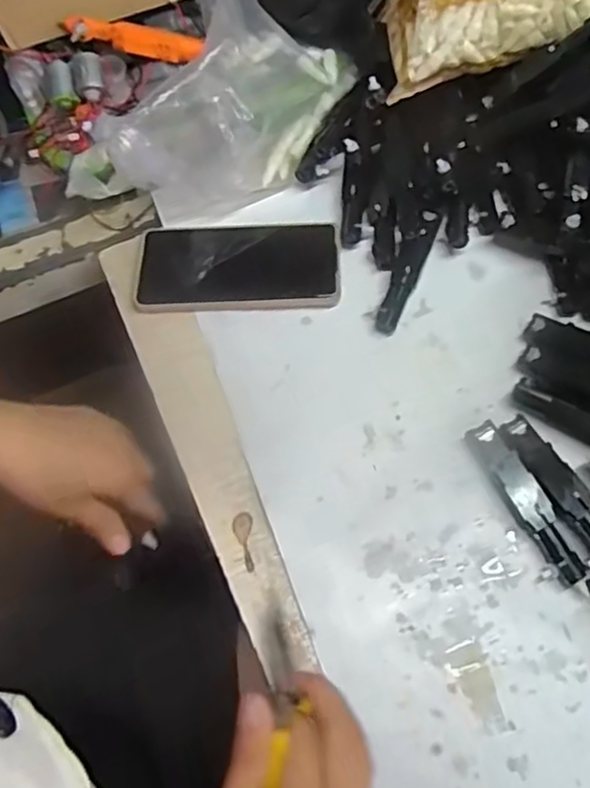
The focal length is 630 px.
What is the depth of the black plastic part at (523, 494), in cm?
44.0
